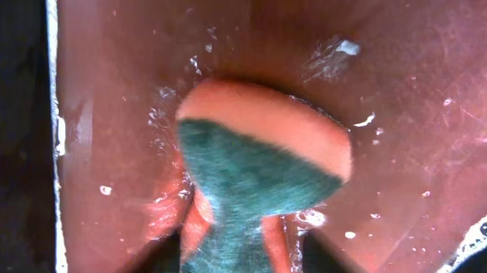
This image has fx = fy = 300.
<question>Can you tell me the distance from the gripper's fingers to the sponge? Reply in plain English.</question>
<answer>The Euclidean distance from the gripper fingertips to the sponge is 0.034 m.</answer>
